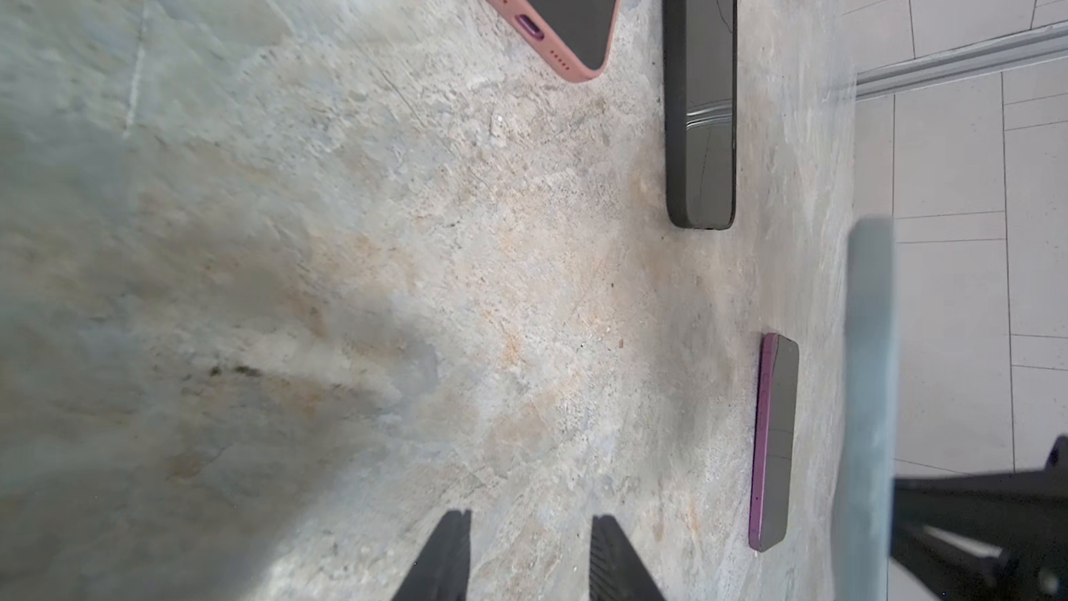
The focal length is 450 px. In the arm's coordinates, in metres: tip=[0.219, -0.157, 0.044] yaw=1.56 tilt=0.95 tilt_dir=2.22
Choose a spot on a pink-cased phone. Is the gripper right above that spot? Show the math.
Pink-cased phone: pixel (534, 24)
Spot straight below the gripper: (414, 485)
Offset right in the picture ≈ 0.036 m
Offset up in the picture ≈ 0.129 m
Picture right, in the arm's axes = (cos(yaw), sin(yaw)) = (cos(1.56), sin(1.56)) = (0.011, 1.000)
Picture up, in the arm's axes = (-sin(yaw), cos(yaw)) = (-1.000, 0.011)
Move = offset right × picture right + offset up × picture up = 0.036 × (0.011, 1.000) + 0.129 × (-1.000, 0.011) = (-0.129, 0.037) m
Goal = tip + move = (0.219, -0.157) + (-0.129, 0.037) = (0.090, -0.120) m
Distance to move = √((-0.129)² + 0.037²) = 0.134 m
Lined up (within 0.02 m)? 0.134 ≥ 0.02, so no
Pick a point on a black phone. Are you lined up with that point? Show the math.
Black phone: pixel (700, 16)
Spot straight below the gripper: (414, 485)
Offset right in the picture ≈ 0.157 m
Offset up in the picture ≈ 0.183 m
Picture right, in the arm's axes = (cos(yaw), sin(yaw)) = (cos(1.56), sin(1.56)) = (0.011, 1.000)
Picture up, in the arm's axes = (-sin(yaw), cos(yaw)) = (-1.000, 0.011)
Move = offset right × picture right + offset up × picture up = 0.157 × (0.011, 1.000) + 0.183 × (-1.000, 0.011) = (-0.181, 0.159) m
Goal = tip + move = (0.219, -0.157) + (-0.181, 0.159) = (0.038, 0.002) m
Distance to move = √((-0.181)² + 0.159²) = 0.241 m
Lined up (within 0.02 m)? 0.241 ≥ 0.02, so no
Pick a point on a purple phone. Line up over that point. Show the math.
Purple phone: pixel (777, 377)
Spot straight below the gripper: (414, 485)
Offset right in the picture ≈ 0.312 m
Offset up in the picture ≈ -0.010 m (measured in the arm's xy plane; from this camera angle, the point appears above the landing spot)
Picture right, in the arm's axes = (cos(yaw), sin(yaw)) = (cos(1.56), sin(1.56)) = (0.011, 1.000)
Picture up, in the arm's axes = (-sin(yaw), cos(yaw)) = (-1.000, 0.011)
Move = offset right × picture right + offset up × picture up = 0.312 × (0.011, 1.000) + (-0.010) × (-1.000, 0.011) = (0.013, 0.312) m
Goal = tip + move = (0.219, -0.157) + (0.013, 0.312) = (0.232, 0.155) m
Distance to move = √(0.013² + 0.312²) = 0.312 m
Lined up to begin with (within 0.02 m)? 0.312 ≥ 0.02, so no
